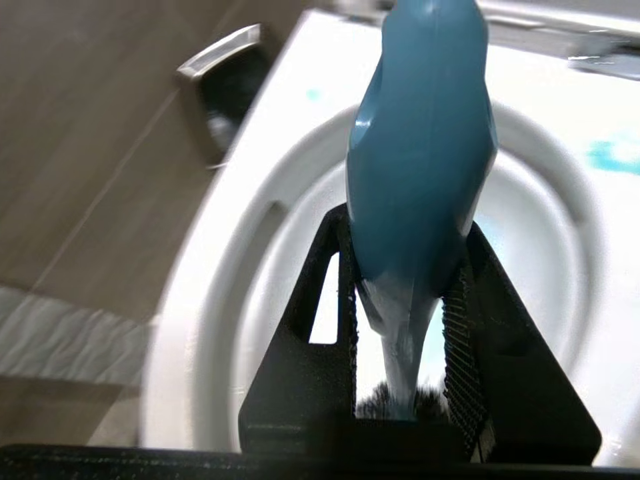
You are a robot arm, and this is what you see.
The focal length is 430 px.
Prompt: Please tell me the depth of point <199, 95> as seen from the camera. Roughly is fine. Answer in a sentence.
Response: The camera is 0.65 m from point <199, 95>.

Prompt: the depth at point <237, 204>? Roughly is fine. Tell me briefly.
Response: Depth: 0.39 m.

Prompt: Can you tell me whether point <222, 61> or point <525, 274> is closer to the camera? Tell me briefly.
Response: Should be point <525, 274>.

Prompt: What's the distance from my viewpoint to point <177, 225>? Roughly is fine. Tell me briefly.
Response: Around 0.82 m.

